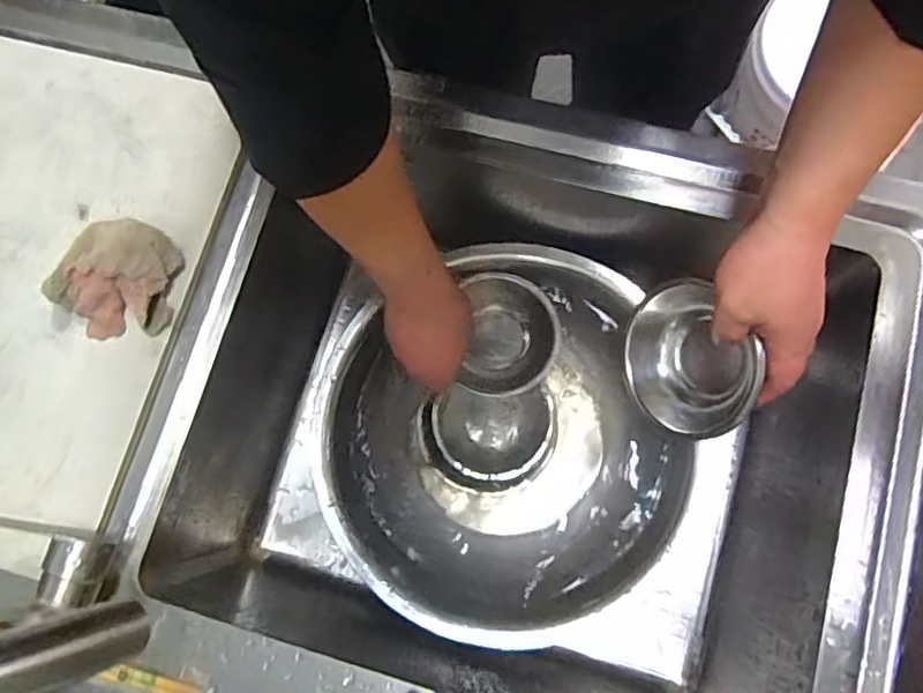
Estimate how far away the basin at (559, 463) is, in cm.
69.4
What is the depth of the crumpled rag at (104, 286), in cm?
52.2
